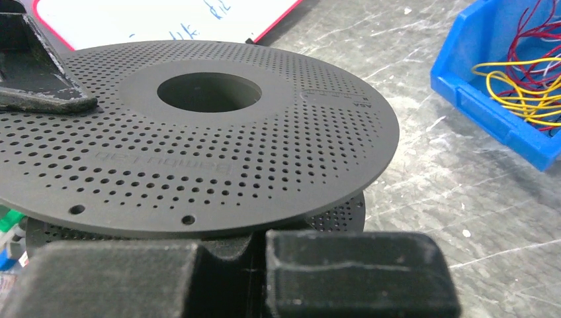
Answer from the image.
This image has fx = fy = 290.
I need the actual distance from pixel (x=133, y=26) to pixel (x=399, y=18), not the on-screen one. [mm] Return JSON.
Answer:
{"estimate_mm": 475}
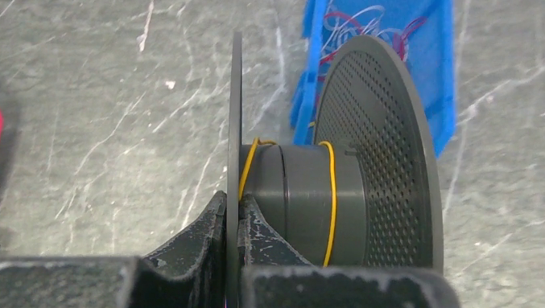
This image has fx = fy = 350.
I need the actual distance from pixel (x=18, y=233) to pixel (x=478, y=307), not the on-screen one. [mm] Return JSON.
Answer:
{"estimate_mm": 533}
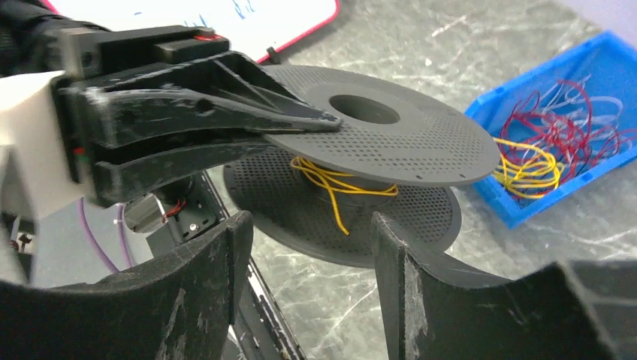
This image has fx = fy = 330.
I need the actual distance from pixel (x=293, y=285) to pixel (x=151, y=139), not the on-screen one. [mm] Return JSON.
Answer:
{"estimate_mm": 355}
